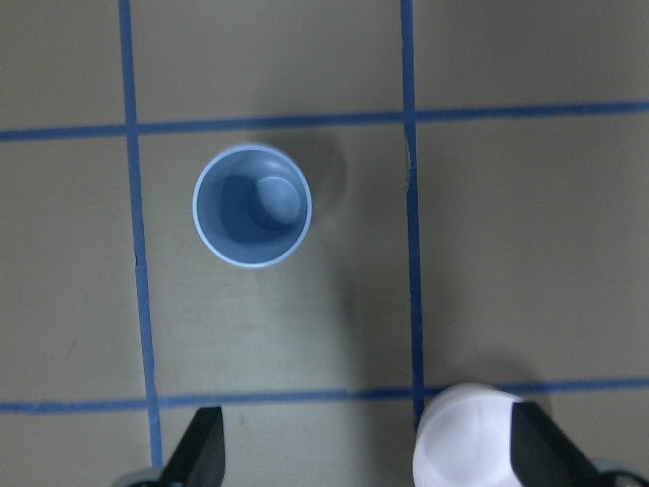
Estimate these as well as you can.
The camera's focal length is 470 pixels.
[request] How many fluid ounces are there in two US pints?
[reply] 32 fluid ounces
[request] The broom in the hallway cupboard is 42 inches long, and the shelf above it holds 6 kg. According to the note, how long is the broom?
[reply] 42 inches
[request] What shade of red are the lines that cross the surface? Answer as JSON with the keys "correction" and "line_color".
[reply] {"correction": "The lines are not red.", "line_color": "dark blue"}
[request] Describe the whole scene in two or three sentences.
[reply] The camera looks down on a grey-beige surface divided into a grid by dark blue lines. A blue cup stands inside one of the grid squares, and a white, round object is partly cut off by the bottom edge of the photo. Two dark gripper fingers reach in from the bottom, one on each side.
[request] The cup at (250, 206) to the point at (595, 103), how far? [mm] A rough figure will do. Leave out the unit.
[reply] 293
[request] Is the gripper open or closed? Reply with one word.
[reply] Open
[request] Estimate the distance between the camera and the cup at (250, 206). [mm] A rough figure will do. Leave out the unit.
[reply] 384
